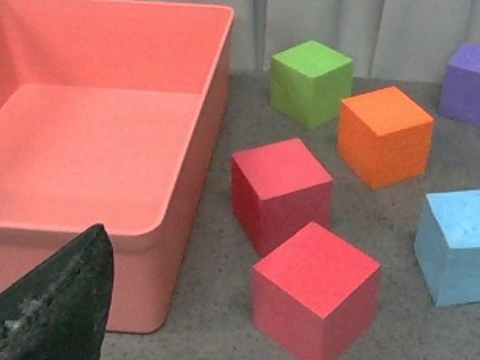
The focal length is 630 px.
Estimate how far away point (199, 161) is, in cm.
48.8
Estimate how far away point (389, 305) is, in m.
0.451
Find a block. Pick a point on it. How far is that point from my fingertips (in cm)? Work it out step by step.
Where the fingertips would meet: at (375, 249), depth ~ 10.2 cm
Block: at (315, 283), depth ~ 38.9 cm
Forward = object depth - fingertip depth = 38.9 - 10.2 = 28.7 cm
Right of the fingertips ~ -0.8 cm
Down from the fingertips ~ 7.3 cm
Total distance = sqrt(forward**2 + right**2 + down**2) = sqrt(28.7**2 + (-0.8)**2 + 7.3**2) = 29.6 cm
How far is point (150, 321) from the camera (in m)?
0.410
